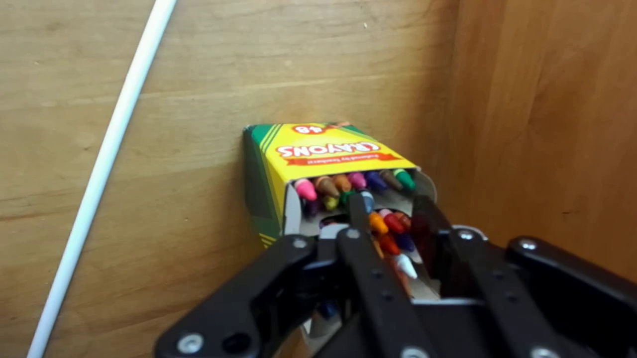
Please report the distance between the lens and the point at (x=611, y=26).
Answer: Approximately 17.5 centimeters.
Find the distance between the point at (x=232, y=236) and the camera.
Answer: About 26.3 centimeters from the camera.
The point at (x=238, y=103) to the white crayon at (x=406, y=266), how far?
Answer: Straight line: 13.8 centimeters.
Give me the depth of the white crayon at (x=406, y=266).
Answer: Close to 17.7 centimeters.
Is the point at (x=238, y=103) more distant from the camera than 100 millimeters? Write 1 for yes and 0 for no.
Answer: 1
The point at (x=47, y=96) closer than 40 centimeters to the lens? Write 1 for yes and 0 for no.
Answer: 1
